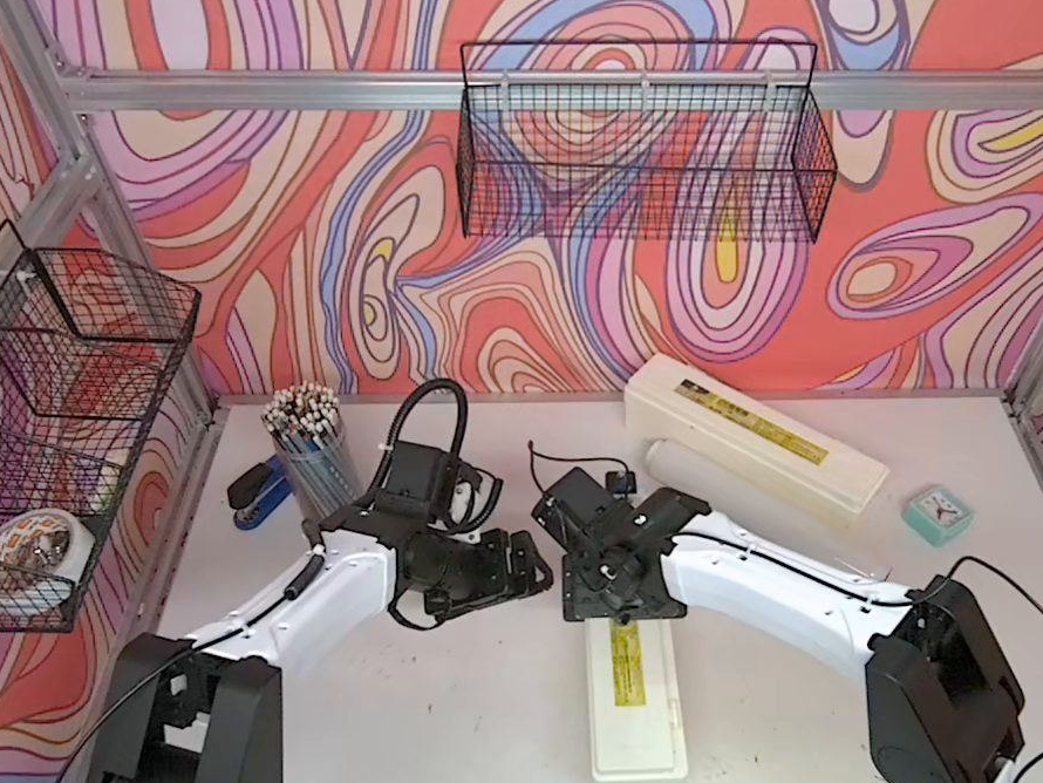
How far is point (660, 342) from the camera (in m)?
1.20
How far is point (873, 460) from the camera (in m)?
1.05
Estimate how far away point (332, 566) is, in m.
0.61
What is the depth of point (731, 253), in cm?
109.9
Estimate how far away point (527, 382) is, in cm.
125.3
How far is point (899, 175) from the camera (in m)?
1.02
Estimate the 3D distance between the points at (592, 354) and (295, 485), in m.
0.45
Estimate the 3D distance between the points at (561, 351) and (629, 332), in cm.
9.9
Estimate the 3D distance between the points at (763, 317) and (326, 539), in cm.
74.6
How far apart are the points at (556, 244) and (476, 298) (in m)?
0.13
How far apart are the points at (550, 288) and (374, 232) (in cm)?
23.3
